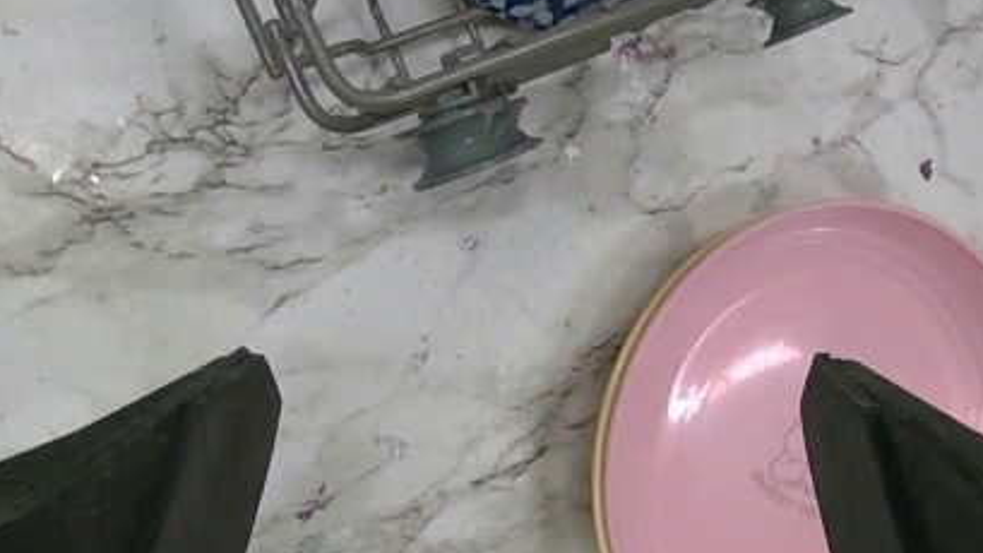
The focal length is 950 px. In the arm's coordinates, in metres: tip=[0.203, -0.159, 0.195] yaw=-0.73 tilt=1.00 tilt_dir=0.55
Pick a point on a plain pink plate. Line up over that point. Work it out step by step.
Plain pink plate: pixel (712, 544)
Where the gripper would land: (341, 349)
Offset right in the picture: about 0.138 m
Offset up in the picture: about -0.076 m
Picture right, in the arm's axes = (cos(yaw), sin(yaw)) = (cos(-0.73), sin(-0.73)) = (0.745, -0.667)
Picture up, in the arm's axes = (-sin(yaw), cos(yaw)) = (0.667, 0.745)
Move = offset right * picture right + offset up * picture up = 0.138 * (0.745, -0.667) + (-0.076) * (0.667, 0.745) = (0.052, -0.149) m
Target = tip + move = (0.203, -0.159) + (0.052, -0.149) = (0.255, -0.308) m
Distance to move = sqrt(0.052^2 + (-0.149)^2) = 0.158 m
Lined up to begin with (within 0.02 m)? 0.158 >= 0.02, so no
